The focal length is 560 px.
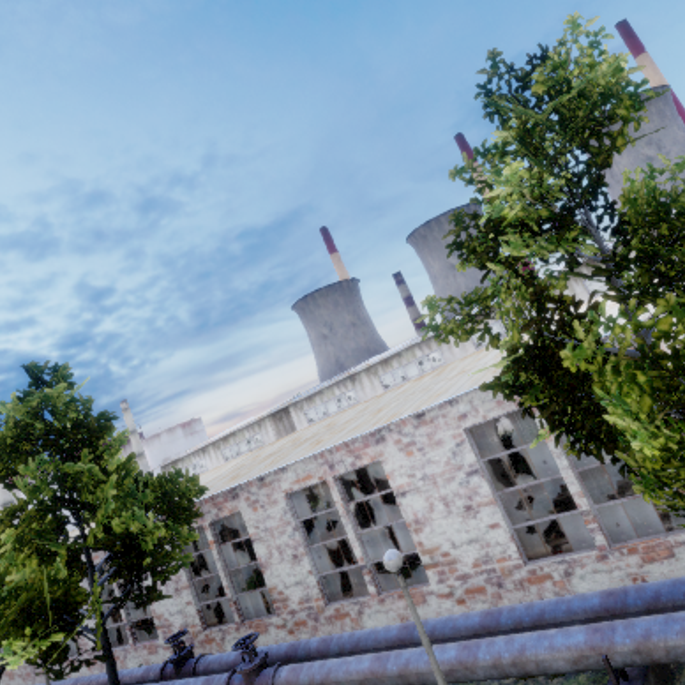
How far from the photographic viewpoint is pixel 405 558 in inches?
660

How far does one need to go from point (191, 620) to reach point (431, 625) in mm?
11429

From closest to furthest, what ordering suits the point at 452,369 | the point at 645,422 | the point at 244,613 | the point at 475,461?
the point at 645,422
the point at 475,461
the point at 452,369
the point at 244,613

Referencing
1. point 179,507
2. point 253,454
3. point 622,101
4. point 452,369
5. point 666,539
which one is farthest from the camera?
point 253,454

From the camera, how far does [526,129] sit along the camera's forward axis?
21.6 feet

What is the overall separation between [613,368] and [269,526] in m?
12.8

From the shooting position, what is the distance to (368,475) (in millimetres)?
30744

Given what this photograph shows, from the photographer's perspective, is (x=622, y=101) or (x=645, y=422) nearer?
(x=645, y=422)

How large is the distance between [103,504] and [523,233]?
12.2 meters

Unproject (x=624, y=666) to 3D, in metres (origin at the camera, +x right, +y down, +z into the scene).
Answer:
(4.13, 4.61, 8.86)

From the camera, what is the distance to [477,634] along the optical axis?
37.4 ft

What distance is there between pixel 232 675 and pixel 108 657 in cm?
280

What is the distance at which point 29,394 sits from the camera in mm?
14530

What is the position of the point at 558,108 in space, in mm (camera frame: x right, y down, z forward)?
(2639, -2850, 6392)

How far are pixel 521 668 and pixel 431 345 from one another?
29624 millimetres

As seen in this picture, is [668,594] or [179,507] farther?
[179,507]

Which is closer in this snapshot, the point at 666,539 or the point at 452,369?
the point at 666,539

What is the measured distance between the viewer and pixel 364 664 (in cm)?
1195

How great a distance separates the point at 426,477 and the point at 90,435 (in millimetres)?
8490

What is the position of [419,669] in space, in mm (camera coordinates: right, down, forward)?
(1416, 5702, 11053)

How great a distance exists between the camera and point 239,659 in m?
15.8

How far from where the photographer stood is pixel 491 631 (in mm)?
11209

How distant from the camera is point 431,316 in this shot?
281 inches
